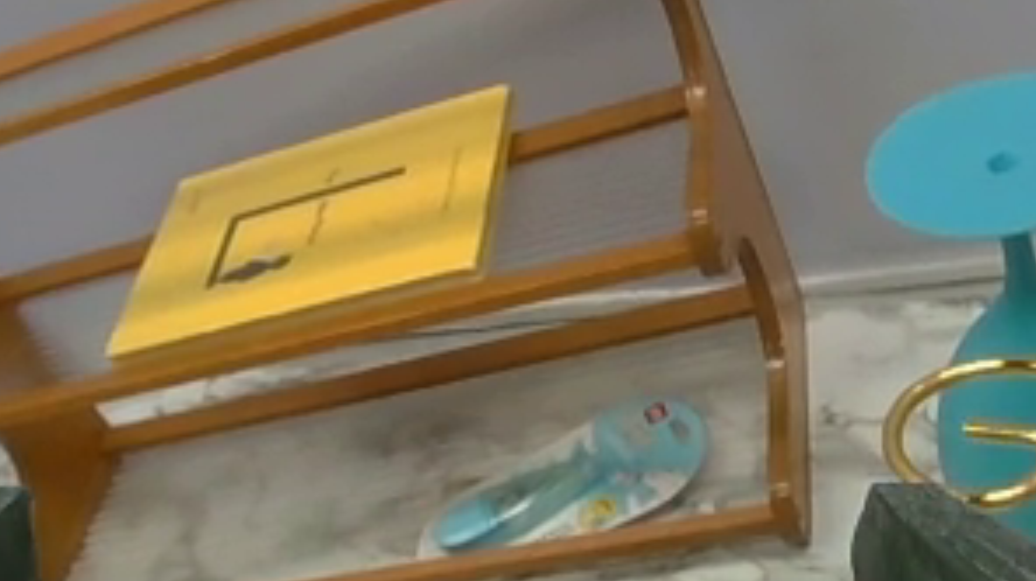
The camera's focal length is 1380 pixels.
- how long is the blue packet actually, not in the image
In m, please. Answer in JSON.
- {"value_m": 0.158}
